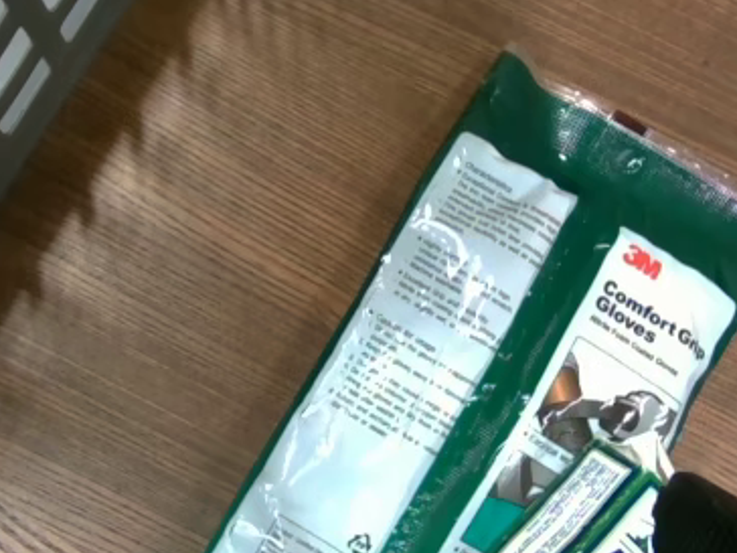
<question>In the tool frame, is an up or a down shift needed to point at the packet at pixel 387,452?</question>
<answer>Down.</answer>
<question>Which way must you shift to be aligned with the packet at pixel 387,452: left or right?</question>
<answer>Right.</answer>
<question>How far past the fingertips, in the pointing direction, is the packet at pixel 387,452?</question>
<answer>Roughly 11 cm.</answer>
